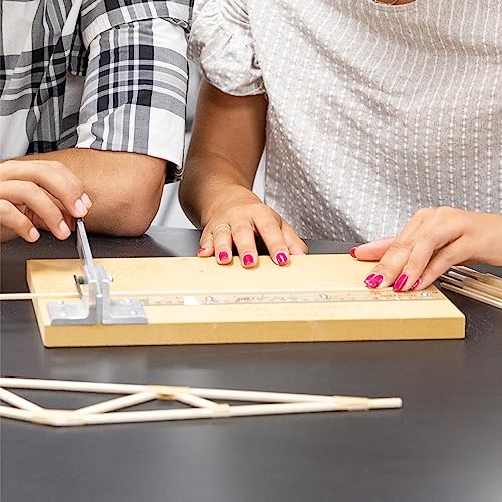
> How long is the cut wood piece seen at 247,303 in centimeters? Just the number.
36
